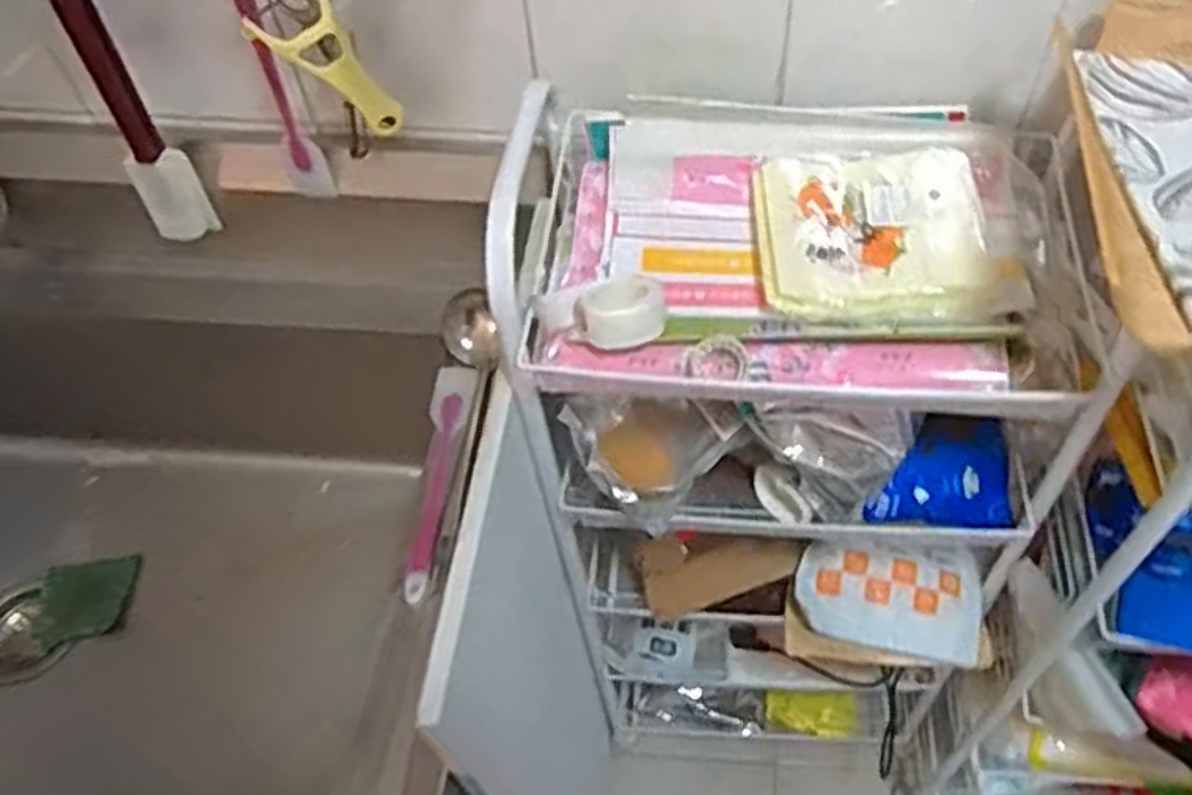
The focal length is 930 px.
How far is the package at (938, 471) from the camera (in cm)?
78.3
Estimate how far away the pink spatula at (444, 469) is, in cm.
73.5
